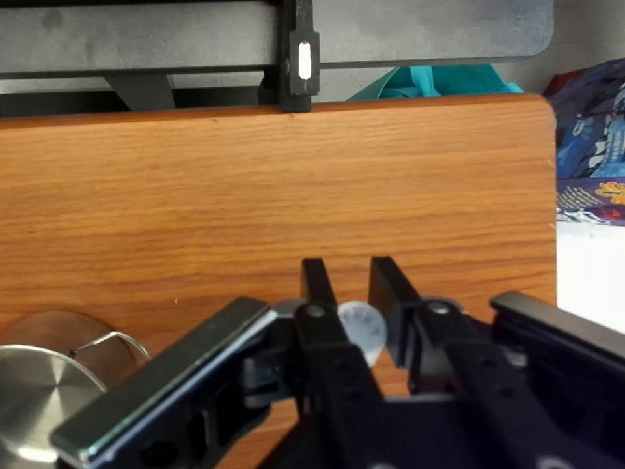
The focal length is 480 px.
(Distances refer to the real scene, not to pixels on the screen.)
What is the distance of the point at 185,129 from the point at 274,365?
0.17 meters

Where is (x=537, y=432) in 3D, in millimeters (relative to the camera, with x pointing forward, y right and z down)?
(80, 36, 32)

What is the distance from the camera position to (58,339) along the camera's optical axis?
215mm

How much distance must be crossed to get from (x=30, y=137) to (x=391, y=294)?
7.85 inches

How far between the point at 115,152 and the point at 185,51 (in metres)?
0.07

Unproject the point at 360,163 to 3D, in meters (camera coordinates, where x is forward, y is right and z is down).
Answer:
(0.274, 0.027, -0.040)

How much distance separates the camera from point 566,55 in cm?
108.2

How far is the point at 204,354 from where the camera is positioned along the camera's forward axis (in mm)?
105

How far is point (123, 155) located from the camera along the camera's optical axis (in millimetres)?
244

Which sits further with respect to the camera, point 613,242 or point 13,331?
point 613,242

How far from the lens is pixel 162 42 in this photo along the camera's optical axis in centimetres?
26.1

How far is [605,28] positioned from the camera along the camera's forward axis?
1.10 metres

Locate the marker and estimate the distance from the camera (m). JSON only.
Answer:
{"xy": [362, 326], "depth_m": 0.152}

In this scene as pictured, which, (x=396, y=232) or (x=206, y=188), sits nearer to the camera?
(x=206, y=188)

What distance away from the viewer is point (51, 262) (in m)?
0.24

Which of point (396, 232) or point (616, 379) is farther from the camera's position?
point (396, 232)

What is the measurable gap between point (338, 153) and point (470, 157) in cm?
8.0

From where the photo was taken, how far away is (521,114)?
29.1 cm
